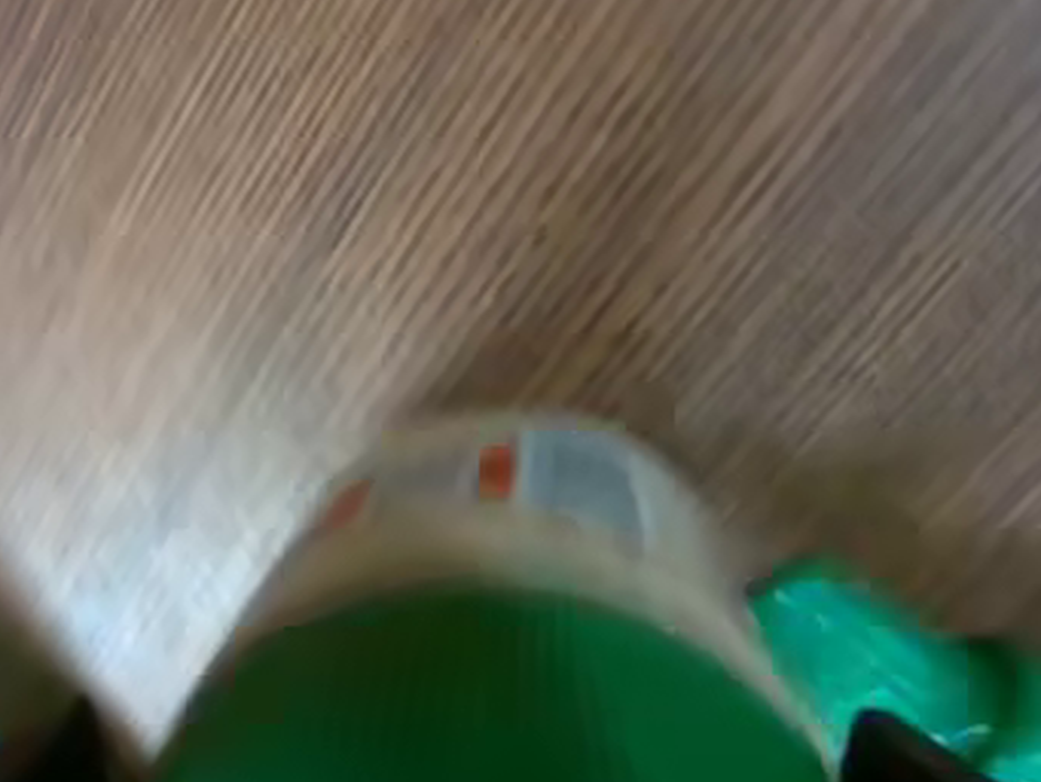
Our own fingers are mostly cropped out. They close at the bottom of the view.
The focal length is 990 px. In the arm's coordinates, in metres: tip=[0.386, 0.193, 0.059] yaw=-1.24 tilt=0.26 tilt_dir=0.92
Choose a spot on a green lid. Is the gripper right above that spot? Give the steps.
Green lid: at (511, 743)
Going straight down, the gripper lands at: (536, 511)
Error right in the image ≈ 0.007 m (measured parallel to the ground, though from here the point appears left of the landing spot)
Error up in the image ≈ 0.017 m (measured parallel to the ground, though from here the point appears below the landing spot)
Image right, in the arm's axes = (cos(yaw), sin(yaw)) = (cos(-1.24), sin(-1.24)) = (0.325, -0.946)
Image up, in the arm's axes = (-sin(yaw), cos(yaw)) = (0.946, 0.325)
Move = error right * image right + error up * image up = 0.007 * (0.325, -0.946) + 0.017 * (0.946, 0.325) = (0.018, -0.001) m
New position = tip + move = (0.386, 0.193) + (0.018, -0.001) = (0.404, 0.192) m
Distance to move = sqrt(0.018^2 + (-0.001)^2) = 0.018 m
Lined up (within 0.02 m)? 0.018 < 0.02, so yes
